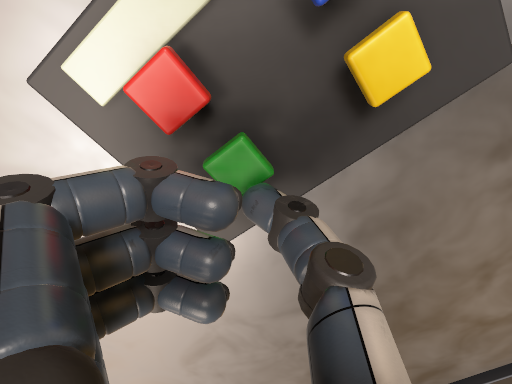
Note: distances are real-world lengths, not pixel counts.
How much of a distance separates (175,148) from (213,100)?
0.105 feet

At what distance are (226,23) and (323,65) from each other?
0.148 feet

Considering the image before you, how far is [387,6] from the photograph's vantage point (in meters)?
0.113

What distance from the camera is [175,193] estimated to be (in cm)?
8.2

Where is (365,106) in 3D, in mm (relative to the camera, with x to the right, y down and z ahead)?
(53, -41, 134)

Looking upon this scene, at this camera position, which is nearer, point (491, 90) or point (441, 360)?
point (491, 90)

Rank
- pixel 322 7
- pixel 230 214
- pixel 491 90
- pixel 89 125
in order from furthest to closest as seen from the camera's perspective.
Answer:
pixel 491 90 → pixel 89 125 → pixel 322 7 → pixel 230 214

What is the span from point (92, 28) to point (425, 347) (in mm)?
380

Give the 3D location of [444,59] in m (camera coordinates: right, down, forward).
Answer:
(0.084, -0.059, 0.124)

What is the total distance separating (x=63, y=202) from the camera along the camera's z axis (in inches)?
2.74

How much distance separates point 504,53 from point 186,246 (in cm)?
15.9

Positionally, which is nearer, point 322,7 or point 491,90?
point 322,7

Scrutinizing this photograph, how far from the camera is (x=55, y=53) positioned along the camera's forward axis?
4.66 inches

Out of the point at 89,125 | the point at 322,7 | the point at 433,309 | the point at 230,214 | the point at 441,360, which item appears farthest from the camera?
the point at 441,360

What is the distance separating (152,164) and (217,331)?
0.746 feet

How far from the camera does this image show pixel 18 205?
61 mm

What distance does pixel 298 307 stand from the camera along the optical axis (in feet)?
0.824

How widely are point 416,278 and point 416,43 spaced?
0.198m

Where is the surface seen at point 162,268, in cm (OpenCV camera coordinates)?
(-3.4, 2.8, 10.1)

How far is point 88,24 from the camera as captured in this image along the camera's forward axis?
113mm

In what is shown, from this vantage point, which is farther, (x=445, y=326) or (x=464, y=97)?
(x=445, y=326)

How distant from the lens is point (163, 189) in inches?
3.25

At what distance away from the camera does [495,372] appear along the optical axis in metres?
0.321
